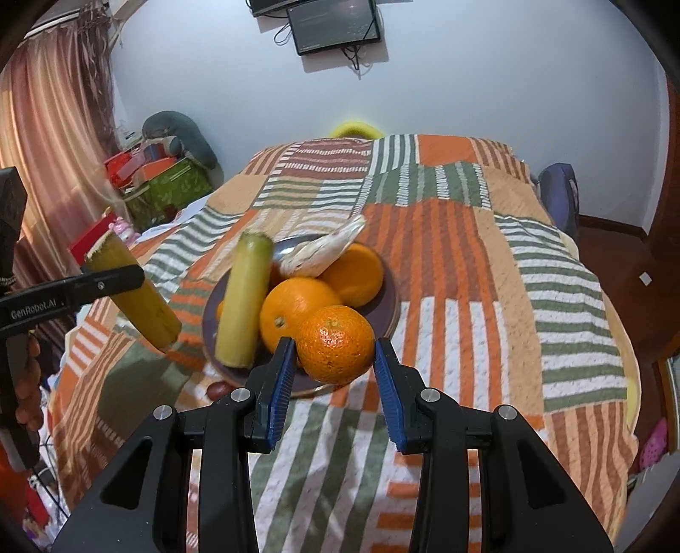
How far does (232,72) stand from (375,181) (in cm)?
109.8

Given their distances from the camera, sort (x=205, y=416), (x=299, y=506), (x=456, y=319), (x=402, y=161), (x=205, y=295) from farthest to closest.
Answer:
(x=402, y=161) > (x=205, y=295) > (x=456, y=319) > (x=299, y=506) > (x=205, y=416)

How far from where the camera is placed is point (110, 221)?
2.171 ft

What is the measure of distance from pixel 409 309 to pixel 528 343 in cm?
9.9

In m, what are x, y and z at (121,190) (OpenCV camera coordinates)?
(-1.150, -0.499, 1.021)

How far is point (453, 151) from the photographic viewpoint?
0.368 meters

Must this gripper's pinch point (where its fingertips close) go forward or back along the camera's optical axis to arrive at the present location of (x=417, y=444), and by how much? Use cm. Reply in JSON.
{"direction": "back", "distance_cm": 6.7}

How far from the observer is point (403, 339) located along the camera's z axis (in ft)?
0.595

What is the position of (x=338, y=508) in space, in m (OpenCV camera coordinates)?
(0.003, 0.128, 0.108)

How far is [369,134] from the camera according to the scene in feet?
3.177

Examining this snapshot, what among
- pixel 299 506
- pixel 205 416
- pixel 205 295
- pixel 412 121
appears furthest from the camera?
pixel 412 121

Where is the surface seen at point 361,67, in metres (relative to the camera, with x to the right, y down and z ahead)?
(0.114, -0.851, 0.785)

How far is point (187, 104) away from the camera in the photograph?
3.277 ft

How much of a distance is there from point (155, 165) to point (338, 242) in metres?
1.313

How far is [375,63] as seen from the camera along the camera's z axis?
29.79 inches

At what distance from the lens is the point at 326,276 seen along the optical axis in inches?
7.23

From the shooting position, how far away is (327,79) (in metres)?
0.850

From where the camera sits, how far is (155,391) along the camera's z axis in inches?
6.93

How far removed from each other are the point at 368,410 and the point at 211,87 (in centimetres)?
143.8

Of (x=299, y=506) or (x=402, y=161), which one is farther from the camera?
(x=402, y=161)

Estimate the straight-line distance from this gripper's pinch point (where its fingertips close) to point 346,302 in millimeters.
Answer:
65

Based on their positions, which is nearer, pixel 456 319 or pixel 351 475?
pixel 351 475

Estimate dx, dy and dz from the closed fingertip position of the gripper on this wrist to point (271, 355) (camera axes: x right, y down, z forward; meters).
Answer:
(-0.047, 0.019, 0.059)

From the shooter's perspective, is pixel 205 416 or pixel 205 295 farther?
pixel 205 295

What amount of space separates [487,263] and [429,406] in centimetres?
19.6

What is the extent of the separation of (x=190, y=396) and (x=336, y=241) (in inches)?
6.44

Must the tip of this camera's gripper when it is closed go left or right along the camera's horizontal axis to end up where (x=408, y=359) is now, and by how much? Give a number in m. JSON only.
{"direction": "right", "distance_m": 0.051}
